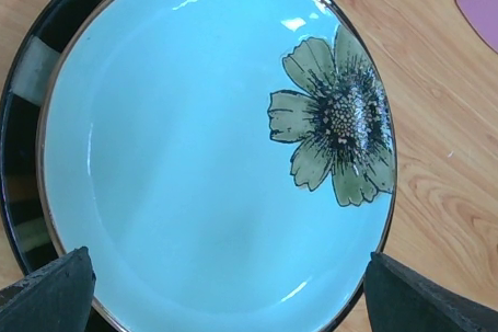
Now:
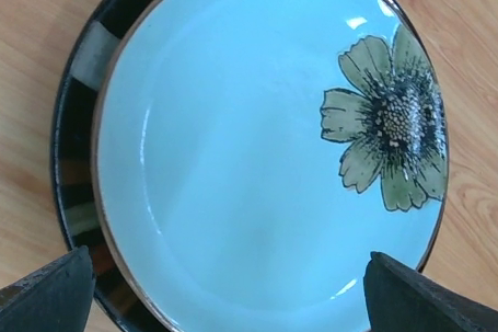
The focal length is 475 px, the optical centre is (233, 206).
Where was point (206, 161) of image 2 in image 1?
[156, 169]
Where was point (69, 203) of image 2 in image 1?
[18, 219]
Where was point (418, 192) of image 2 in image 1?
[369, 186]
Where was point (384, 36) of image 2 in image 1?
[325, 37]
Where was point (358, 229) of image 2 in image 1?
[314, 226]
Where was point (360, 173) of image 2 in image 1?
[311, 171]
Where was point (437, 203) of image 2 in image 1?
[387, 195]
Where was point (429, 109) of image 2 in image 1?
[374, 105]
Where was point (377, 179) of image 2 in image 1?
[328, 176]
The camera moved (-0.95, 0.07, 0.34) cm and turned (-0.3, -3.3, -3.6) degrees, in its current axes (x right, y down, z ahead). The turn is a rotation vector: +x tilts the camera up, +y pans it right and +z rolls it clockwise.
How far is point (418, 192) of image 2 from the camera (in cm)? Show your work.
In image 1: (369, 186)
Lens distortion: small
Without the rotation = (369, 186) rotated by (0.3, 3.3, 3.6) degrees = (400, 193)
Parallax in x = 400 − 418 = -18 px
Pixels from centre = 400 − 233 = 167 px
Depth = (focal length × move right − pixels from centre × move ahead) ÷ parallax = (475 × (-0.95) − 167 × 0.34) ÷ (-18) = (-451.25 − 56.78) ÷ (-18) = -508.03 ÷ (-18) = 28.2 cm
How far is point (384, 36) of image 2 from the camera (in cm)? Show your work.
In image 1: (325, 37)
Lens distortion: small
Without the rotation = (325, 37) rotated by (0.3, 3.3, 3.6) degrees = (365, 39)
Parallax in x = 365 − 384 = -19 px
Pixels from centre = 365 − 233 = 132 px
Depth = (focal length × move right − pixels from centre × move ahead) ÷ parallax = (475 × (-0.95) − 132 × 0.34) ÷ (-19) = (-451.25 − 44.88) ÷ (-19) = -496.13 ÷ (-19) = 26.1 cm
